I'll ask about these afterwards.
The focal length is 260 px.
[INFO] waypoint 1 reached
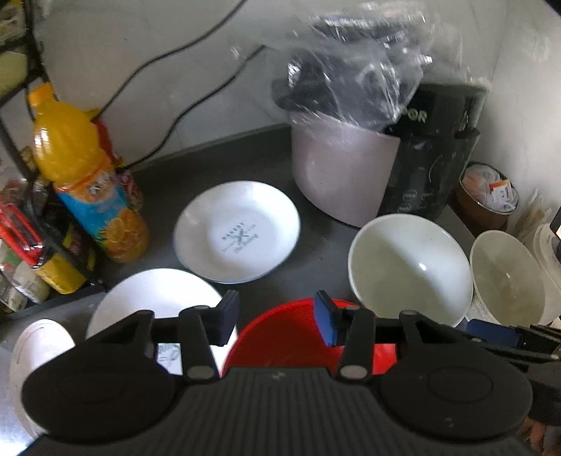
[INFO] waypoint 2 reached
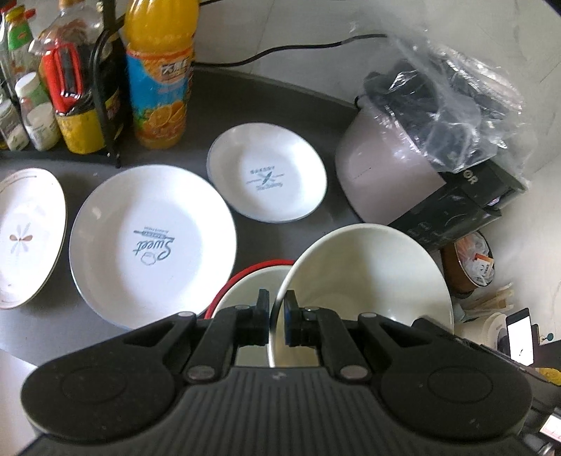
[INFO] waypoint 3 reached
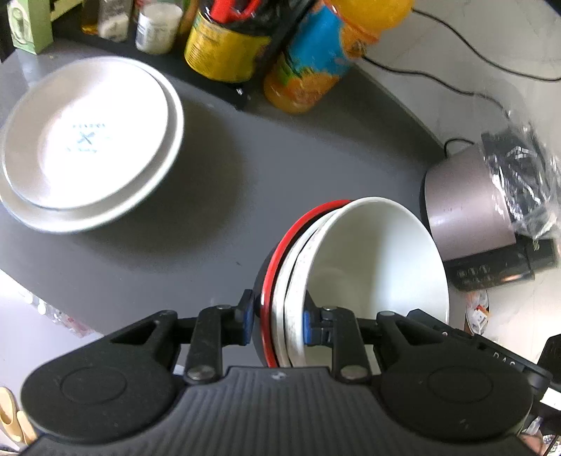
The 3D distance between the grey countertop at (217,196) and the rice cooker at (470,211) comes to 358mm.
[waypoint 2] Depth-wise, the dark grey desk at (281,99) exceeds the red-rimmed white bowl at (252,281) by 212mm.
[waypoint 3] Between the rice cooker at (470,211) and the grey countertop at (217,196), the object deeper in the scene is the rice cooker.
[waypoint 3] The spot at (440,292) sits 177mm from the camera.
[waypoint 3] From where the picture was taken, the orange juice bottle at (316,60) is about 242mm away.
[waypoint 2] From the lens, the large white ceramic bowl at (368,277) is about 200mm away.
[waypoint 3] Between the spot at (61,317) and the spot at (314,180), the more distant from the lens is the spot at (314,180).
